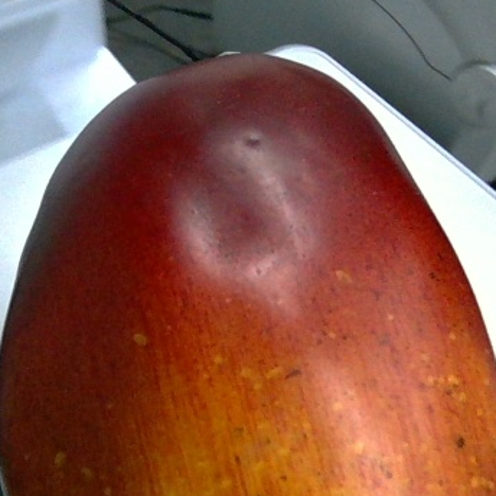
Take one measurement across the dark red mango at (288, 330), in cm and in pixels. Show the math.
Real span ≈ 5.8 cm
Edges: (5, 330), (485, 330)
Span in the image = 485 − 5 = 480 px
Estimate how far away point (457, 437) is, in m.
0.058
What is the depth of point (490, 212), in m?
0.244
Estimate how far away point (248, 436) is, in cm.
5.9
